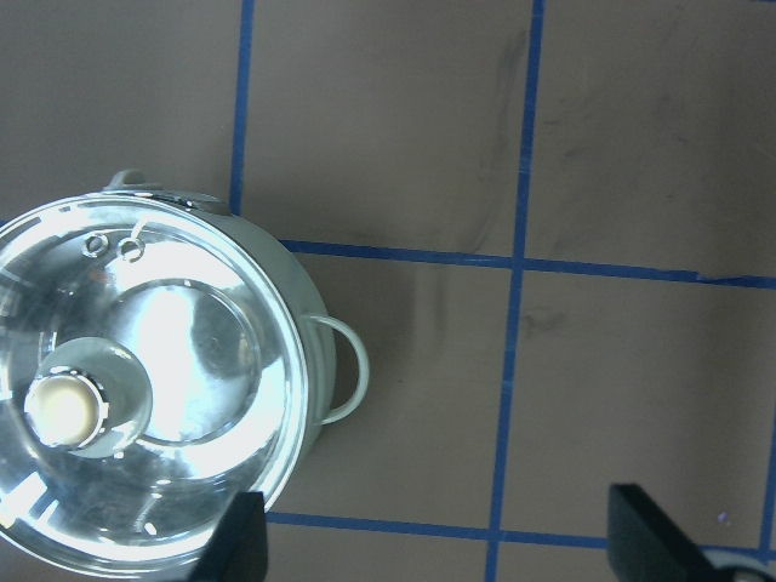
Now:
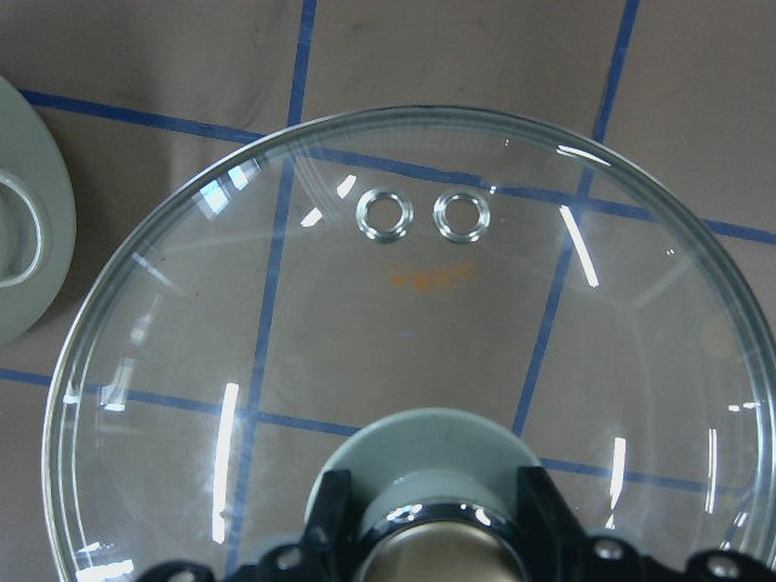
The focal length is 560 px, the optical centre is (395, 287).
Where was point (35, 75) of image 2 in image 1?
[285, 226]
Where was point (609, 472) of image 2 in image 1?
out of view
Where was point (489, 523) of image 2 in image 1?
out of view
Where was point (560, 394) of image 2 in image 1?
out of view
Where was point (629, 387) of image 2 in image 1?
out of view
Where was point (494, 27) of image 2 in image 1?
[692, 140]
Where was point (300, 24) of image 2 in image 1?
[520, 157]
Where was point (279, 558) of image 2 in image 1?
on the gripper
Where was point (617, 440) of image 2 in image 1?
out of view
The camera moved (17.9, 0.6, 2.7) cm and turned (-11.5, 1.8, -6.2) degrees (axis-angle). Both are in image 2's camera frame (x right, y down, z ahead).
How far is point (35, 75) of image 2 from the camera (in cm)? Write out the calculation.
Same point in image 1: (285, 226)
Lens distortion: small
With the camera's turn undone = (285, 226) rotated by (11.5, -1.8, 6.2) degrees = (275, 94)
Disparity in x = 275 - 35 = 240 px
Pixels from centre = 275 - 395 = -120 px
Depth = (focal length * move right - pixels from centre * move ahead) / disparity = (560 * 17.9 - (-120) * 2.7) / 240 = (10024 - (-324)) / 240 = 10348 / 240 = 43.1 cm
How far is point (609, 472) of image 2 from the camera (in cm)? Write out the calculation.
Same point in image 1: out of view, so can't triangulate
Depth: about 43.8 cm
